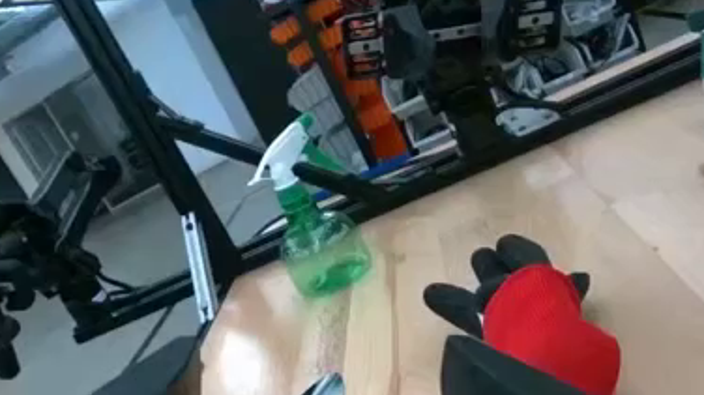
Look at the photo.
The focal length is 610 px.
The estimated depth of the spot at pixel (403, 128) from the camera is 8.5 feet.
Comparing how far the spot at pixel (190, 98) and the spot at pixel (358, 360) are from the camera, the farther is the spot at pixel (190, 98).
Measured from the camera, the spot at pixel (68, 191) is 2.7 feet away.
Measured from the camera, the spot at pixel (504, 304) is 1.2 feet away.
The spot at pixel (203, 111) is at a depth of 16.1 feet.
